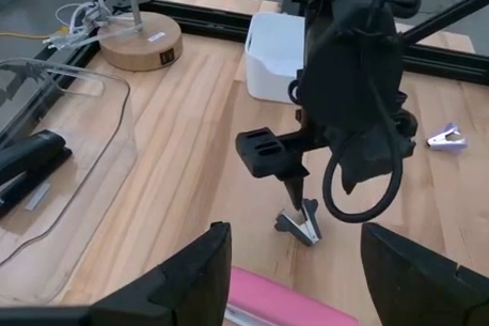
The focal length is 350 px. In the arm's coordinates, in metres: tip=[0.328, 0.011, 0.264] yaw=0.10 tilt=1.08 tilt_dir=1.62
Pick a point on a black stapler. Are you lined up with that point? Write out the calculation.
Black stapler: at (14, 171)
Where the gripper would land if lowered vertically: below the picture
Offset right in the picture ≈ -0.280 m
Offset up in the picture ≈ 0.210 m
Picture right, in the arm's axes = (cos(yaw), sin(yaw)) = (cos(0.10), sin(0.10)) = (0.995, 0.100)
Picture up, in the arm's axes = (-sin(yaw), cos(yaw)) = (-0.100, 0.995)
Move = offset right × picture right + offset up × picture up = -0.280 × (0.995, 0.100) + 0.210 × (-0.100, 0.995) = (-0.300, 0.181) m
Target = tip + move = (0.328, 0.011) + (-0.300, 0.181) = (0.028, 0.192) m
Distance to move = √((-0.300)² + 0.181²) = 0.350 m
Lined up (within 0.02 m)? 0.350 ≥ 0.02, so no
